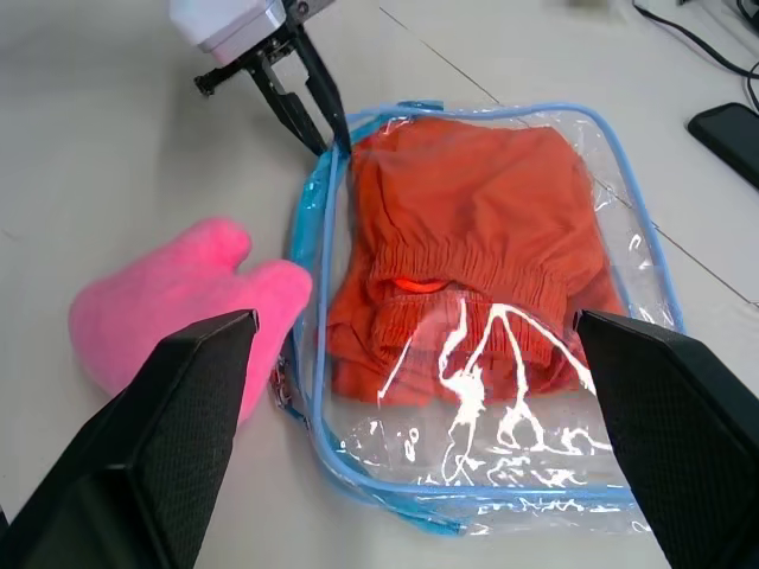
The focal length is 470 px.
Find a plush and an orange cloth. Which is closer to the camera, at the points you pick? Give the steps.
Plush: at (187, 281), depth ≈ 20.4 cm
Orange cloth: at (478, 213), depth ≈ 27.0 cm
Depths: 20.4 < 27.0
Closer: plush
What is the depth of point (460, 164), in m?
0.298
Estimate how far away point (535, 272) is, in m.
0.249
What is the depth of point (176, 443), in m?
0.064
